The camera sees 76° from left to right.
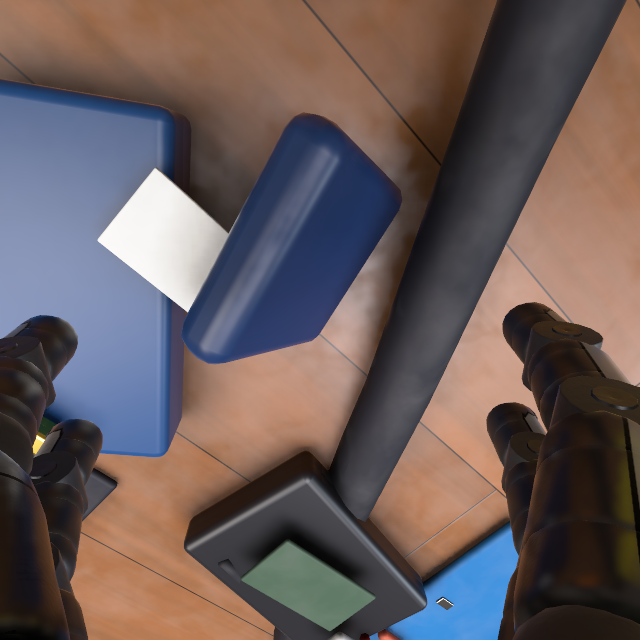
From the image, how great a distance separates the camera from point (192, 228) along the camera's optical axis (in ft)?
0.69

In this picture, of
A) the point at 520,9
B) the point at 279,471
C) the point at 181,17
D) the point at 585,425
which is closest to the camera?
the point at 585,425

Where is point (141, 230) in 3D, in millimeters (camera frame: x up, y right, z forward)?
(46, -92, 210)

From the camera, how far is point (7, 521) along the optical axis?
0.05 metres

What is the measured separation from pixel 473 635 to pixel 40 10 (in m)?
0.63

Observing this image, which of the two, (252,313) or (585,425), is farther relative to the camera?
(252,313)

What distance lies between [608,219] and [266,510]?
0.33 m

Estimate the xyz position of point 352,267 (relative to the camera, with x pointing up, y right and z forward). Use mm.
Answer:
(32, 20, 246)

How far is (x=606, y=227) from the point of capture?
0.949 ft

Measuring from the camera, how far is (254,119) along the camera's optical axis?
250mm

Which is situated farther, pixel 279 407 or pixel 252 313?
pixel 279 407

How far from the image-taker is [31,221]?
21.6cm

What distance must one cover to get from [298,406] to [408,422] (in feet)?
0.29

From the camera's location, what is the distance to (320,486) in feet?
1.04

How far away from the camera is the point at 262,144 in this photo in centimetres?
25.5

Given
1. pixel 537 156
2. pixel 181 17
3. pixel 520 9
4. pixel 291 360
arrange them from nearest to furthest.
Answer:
pixel 520 9
pixel 537 156
pixel 181 17
pixel 291 360

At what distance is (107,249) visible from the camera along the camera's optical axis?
22.4 cm

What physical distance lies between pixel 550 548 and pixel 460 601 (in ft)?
1.49

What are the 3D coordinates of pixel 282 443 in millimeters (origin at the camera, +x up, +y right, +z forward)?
(-103, -31, 339)

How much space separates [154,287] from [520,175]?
202 mm

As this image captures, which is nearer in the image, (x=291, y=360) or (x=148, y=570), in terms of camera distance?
(x=291, y=360)

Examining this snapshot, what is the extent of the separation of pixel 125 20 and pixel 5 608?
0.922 feet

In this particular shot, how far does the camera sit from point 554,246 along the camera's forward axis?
0.29 meters
